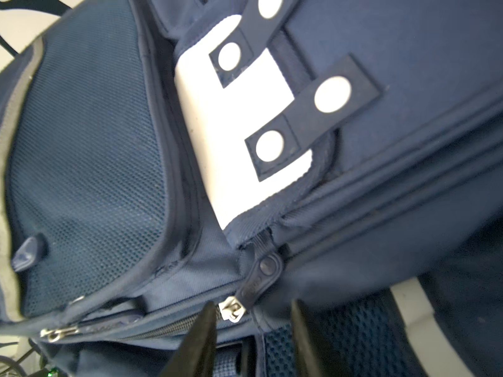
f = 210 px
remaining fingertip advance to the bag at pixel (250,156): 0.037m
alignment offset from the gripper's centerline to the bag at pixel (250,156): left 0.002m, up 0.055m
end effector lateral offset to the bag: left 0.002m
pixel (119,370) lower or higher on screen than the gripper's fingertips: lower
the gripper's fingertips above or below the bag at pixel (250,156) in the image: below
